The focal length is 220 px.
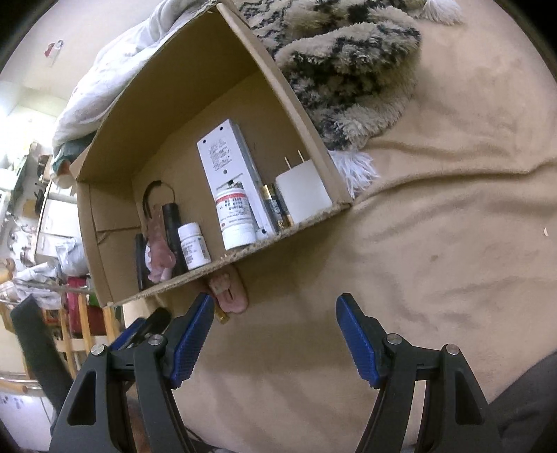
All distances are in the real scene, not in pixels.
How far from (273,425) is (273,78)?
0.874 feet

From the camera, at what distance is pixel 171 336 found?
7.2 centimetres

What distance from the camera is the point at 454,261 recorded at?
0.366 ft

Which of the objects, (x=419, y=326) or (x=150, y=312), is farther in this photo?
(x=150, y=312)

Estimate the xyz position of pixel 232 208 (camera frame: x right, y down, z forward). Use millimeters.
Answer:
(-35, -14, 163)

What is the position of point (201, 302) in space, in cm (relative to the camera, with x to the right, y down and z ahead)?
(-3.9, 3.8, 9.8)

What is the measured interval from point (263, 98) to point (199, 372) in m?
0.31

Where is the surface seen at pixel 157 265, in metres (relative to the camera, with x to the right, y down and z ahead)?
(-0.142, 0.044, 0.221)

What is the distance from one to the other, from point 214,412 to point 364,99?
0.37 metres

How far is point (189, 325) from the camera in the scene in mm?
81

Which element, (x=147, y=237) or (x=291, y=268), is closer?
(x=291, y=268)

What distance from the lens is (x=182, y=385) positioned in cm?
20.6

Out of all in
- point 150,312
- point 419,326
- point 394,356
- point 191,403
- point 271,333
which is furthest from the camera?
point 150,312

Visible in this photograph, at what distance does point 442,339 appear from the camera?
10.2 cm

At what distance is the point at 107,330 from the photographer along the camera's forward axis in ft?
3.29

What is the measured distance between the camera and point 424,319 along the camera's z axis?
0.11 m

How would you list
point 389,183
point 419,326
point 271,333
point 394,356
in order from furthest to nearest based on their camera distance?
point 271,333
point 389,183
point 419,326
point 394,356

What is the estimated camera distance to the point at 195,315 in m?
0.09

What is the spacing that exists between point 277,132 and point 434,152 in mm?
137

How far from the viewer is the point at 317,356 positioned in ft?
0.47

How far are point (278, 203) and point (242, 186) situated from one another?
0.03 m
